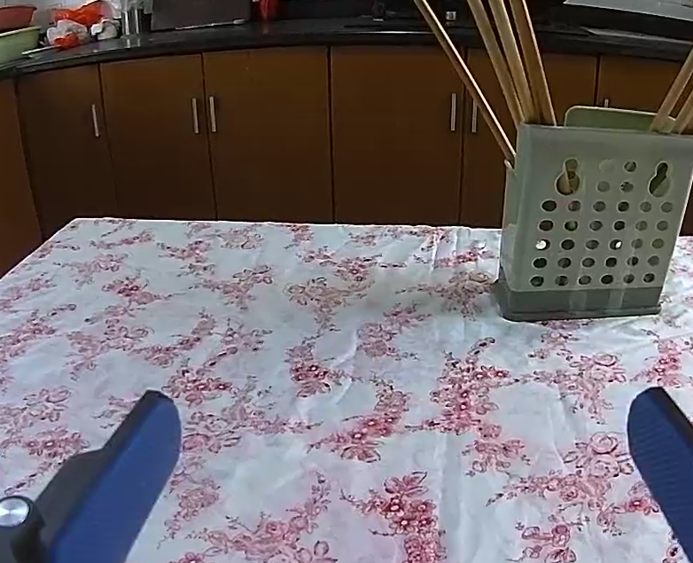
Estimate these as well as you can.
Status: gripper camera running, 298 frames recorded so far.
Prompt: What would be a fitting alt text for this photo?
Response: A pale utensil holder with wooden sticks stands on a floral tablecloth in a kitchen, seen between two blue gripper fingers.

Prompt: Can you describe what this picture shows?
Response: A gripper's view of a table with a flowery cloth, a perforated holder of wooden sticks on the right, and brown cabinets under a dark counter behind.

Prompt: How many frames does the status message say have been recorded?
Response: 298 frames

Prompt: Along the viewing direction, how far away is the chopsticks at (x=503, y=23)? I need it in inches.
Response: 10.7

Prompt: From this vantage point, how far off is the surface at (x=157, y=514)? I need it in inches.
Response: 9.4

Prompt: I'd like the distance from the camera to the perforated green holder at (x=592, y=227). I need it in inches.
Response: 13.5

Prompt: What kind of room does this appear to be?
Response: A kitchen

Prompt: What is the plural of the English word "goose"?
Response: Geese

